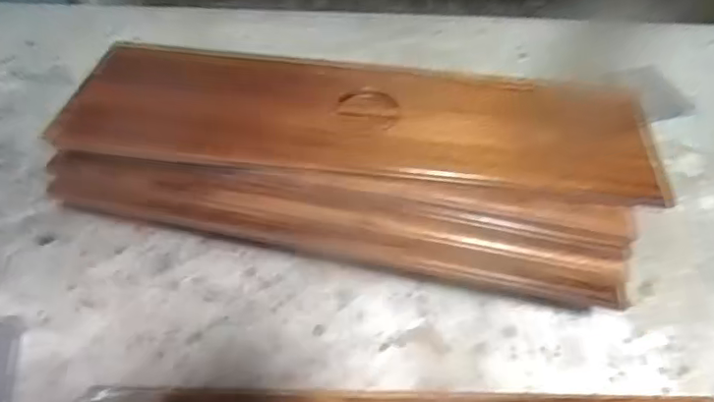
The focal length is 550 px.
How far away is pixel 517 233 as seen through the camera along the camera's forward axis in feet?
1.92

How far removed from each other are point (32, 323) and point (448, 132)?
511mm

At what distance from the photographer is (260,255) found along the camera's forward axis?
0.68 metres

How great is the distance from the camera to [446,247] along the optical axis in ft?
1.97

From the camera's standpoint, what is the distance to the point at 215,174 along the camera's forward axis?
602 mm

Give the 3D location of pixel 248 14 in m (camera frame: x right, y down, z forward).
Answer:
(-0.201, -0.345, 1.017)

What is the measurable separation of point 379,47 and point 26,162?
56.1cm

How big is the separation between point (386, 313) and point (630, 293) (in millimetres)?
302

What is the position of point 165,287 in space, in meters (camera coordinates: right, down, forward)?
(-0.224, 0.101, 0.645)

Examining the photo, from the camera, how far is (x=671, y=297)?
66.7 centimetres

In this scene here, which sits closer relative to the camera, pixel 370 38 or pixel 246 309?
pixel 246 309

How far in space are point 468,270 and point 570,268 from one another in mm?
106

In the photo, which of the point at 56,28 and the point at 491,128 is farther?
the point at 56,28

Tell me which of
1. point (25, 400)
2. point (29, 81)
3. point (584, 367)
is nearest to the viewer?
point (25, 400)

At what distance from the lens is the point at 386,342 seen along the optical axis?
61.8cm

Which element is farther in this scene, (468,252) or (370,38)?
(370,38)

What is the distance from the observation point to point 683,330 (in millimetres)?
642

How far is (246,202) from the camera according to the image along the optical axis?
2.014 ft

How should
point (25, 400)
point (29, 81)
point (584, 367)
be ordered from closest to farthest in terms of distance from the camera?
point (25, 400) < point (584, 367) < point (29, 81)

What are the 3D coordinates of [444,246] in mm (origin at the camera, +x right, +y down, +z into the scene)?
(94, 49, 599)

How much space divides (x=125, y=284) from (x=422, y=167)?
0.37 metres

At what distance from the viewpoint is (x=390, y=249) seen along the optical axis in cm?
60.8

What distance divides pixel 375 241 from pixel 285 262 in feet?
0.44
